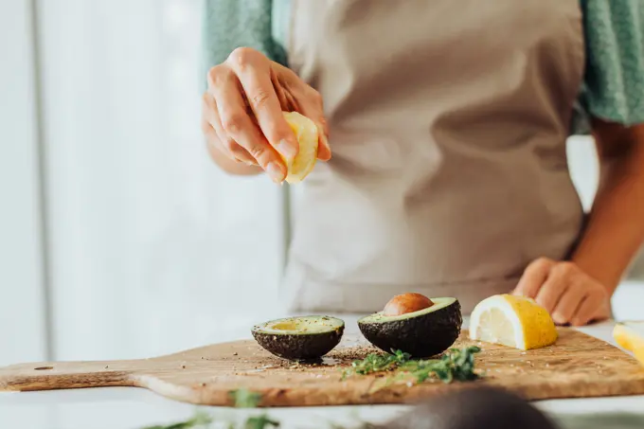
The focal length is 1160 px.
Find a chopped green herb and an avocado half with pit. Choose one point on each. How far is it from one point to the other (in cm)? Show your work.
Chopped green herb: pixel (420, 366), depth ≈ 90.6 cm
Avocado half with pit: pixel (414, 325), depth ≈ 95.3 cm
Gap across the image ≈ 2.8 cm
Depth gap = 95.3 - 90.6 = 4.7 cm
Distance = √(gap across the image² + depth gap²) = √(2.8² + 4.7²) = 5.5 cm
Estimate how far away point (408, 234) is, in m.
1.223
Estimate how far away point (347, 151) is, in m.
1.271
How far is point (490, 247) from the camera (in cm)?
123.1
